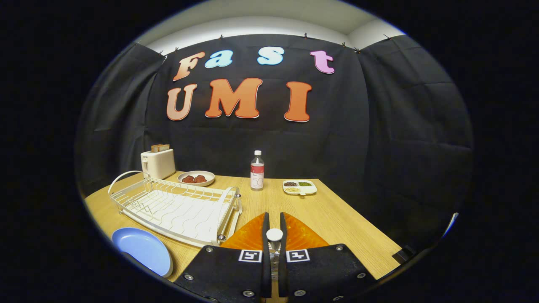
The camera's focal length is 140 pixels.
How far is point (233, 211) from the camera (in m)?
0.38
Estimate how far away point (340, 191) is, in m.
0.82
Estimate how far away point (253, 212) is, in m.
0.40
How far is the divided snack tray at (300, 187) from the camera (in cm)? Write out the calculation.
Physical size ≈ 15.0 cm
Edge pixels: (282, 187), (316, 187)
Apparent size = 316 - 282 = 34 px
Distance = focal length · physical size / apparent size = 140 · 15.0 / 34 = 61.8 cm
